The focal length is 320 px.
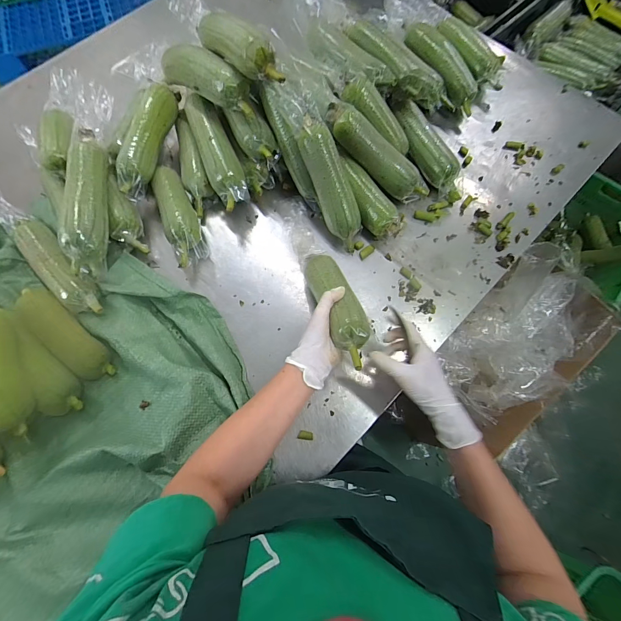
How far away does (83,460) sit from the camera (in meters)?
0.468

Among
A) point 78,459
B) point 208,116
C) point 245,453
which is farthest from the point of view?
point 208,116

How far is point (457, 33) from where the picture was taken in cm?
71.4

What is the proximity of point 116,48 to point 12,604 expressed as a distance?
3.720ft

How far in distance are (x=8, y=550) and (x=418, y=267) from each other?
0.765 meters

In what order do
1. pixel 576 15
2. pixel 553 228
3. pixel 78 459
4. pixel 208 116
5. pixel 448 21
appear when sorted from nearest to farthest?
1. pixel 78 459
2. pixel 208 116
3. pixel 448 21
4. pixel 576 15
5. pixel 553 228

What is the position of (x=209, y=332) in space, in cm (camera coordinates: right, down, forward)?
(-17.2, 3.7, 55.0)

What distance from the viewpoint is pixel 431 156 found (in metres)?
0.620

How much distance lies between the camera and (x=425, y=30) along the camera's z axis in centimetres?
72.2

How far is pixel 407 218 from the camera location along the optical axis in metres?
0.640

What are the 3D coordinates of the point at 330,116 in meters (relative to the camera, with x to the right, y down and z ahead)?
(0.035, -0.337, 0.563)

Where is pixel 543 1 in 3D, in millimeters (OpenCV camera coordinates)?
(675, -896, 941)

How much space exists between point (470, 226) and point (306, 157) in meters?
0.337

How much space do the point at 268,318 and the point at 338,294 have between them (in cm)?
17.0

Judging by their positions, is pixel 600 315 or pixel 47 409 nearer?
pixel 47 409

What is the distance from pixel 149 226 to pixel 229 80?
319 millimetres

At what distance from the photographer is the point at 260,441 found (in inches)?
15.52

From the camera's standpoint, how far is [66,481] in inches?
18.66

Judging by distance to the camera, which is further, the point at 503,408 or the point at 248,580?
the point at 503,408

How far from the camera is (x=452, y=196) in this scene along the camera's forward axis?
2.046ft

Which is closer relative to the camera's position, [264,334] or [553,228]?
[264,334]

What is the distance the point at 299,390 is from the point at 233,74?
1.657 feet

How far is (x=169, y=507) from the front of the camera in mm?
300
